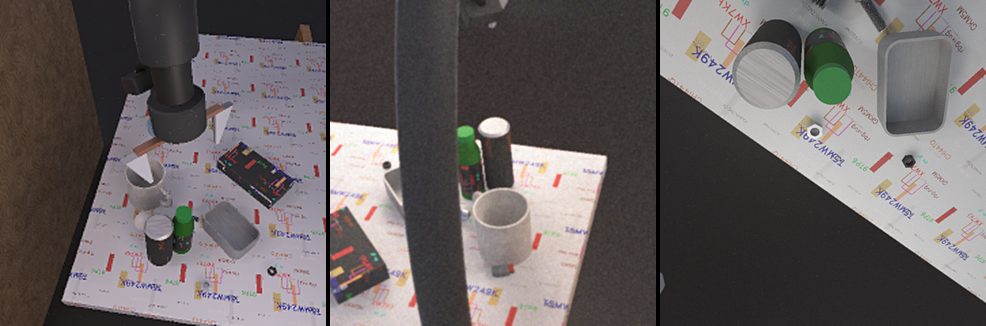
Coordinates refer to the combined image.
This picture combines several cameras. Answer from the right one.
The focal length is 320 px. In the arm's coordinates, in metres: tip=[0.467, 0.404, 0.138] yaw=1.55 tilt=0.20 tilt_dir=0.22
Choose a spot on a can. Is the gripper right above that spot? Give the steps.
Can: at (769, 66)
Going straight down, the gripper lands at: (813, 87)
Error right in the picture ~ -0.033 m
Error up in the picture ~ 0.025 m
Picture right, in the arm's axes = (cos(yaw), sin(yaw)) = (cos(1.55), sin(1.55)) = (0.021, 1.000)
Picture up, in the arm's axes = (-sin(yaw), cos(yaw)) = (-1.000, 0.021)
Move = error right * picture right + error up * picture up = -0.033 * (0.021, 1.000) + 0.025 * (-1.000, 0.021) = (-0.026, -0.032) m
Goal = tip + move = (0.467, 0.404) + (-0.026, -0.032) = (0.441, 0.372) m
Distance to move = sqrt((-0.026)**2 + (-0.032)**2) = 0.041 m
Lined up (within 0.02 m)? 0.041 >= 0.02, so no
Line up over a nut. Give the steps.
Nut: at (812, 126)
Going straight down, the gripper lands at: (813, 87)
Error right in the picture ~ -0.001 m
Error up in the picture ~ -0.083 m
Picture right, in the arm's axes = (cos(yaw), sin(yaw)) = (cos(1.55), sin(1.55)) = (0.021, 1.000)
Picture up, in the arm's axes = (-sin(yaw), cos(yaw)) = (-1.000, 0.021)
Move = error right * picture right + error up * picture up = -0.001 * (0.021, 1.000) + (-0.083) * (-1.000, 0.021) = (0.083, -0.003) m
Goal = tip + move = (0.467, 0.404) + (0.083, -0.003) = (0.550, 0.401) m
Distance to move = sqrt(0.083**2 + (-0.003)**2) = 0.083 m
Lined up to begin with (within 0.02 m)? 0.083 >= 0.02, so no
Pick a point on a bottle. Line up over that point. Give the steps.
Bottle: at (828, 66)
Going straight down, the gripper lands at: (813, 87)
Error right in the picture ~ 0.012 m
Error up in the picture ~ 0.023 m
Picture right, in the arm's axes = (cos(yaw), sin(yaw)) = (cos(1.55), sin(1.55)) = (0.021, 1.000)
Picture up, in the arm's axes = (-sin(yaw), cos(yaw)) = (-1.000, 0.021)
Move = error right * picture right + error up * picture up = 0.012 * (0.021, 1.000) + 0.023 * (-1.000, 0.021) = (-0.023, 0.012) m
Goal = tip + move = (0.467, 0.404) + (-0.023, 0.012) = (0.444, 0.416) m
Distance to move = sqrt((-0.023)**2 + 0.012**2) = 0.026 m
Lined up to begin with (within 0.02 m)? 0.026 >= 0.02, so no
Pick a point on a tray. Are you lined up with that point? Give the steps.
Tray: at (914, 81)
Going straight down, the gripper lands at: (813, 87)
Error right in the picture ~ 0.124 m
Error up in the picture ~ -0.031 m
Picture right, in the arm's axes = (cos(yaw), sin(yaw)) = (cos(1.55), sin(1.55)) = (0.021, 1.000)
Picture up, in the arm's axes = (-sin(yaw), cos(yaw)) = (-1.000, 0.021)
Move = error right * picture right + error up * picture up = 0.124 * (0.021, 1.000) + (-0.031) * (-1.000, 0.021) = (0.034, 0.123) m
Goal = tip + move = (0.467, 0.404) + (0.034, 0.123) = (0.501, 0.527) m
Distance to move = sqrt(0.034**2 + 0.123**2) = 0.128 m
Lined up (within 0.02 m)? 0.128 >= 0.02, so no
